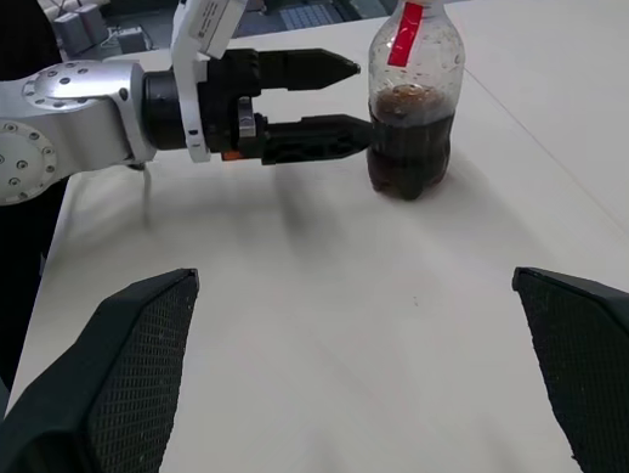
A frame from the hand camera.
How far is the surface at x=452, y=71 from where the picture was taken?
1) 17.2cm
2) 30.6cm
2)
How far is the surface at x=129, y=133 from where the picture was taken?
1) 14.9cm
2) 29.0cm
2)
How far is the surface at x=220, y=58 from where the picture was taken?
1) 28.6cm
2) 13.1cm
1)
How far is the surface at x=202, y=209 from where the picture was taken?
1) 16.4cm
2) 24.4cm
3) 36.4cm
3)
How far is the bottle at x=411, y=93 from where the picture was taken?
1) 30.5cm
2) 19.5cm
1)
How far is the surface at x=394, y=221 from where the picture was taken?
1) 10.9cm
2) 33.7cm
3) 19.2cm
2)
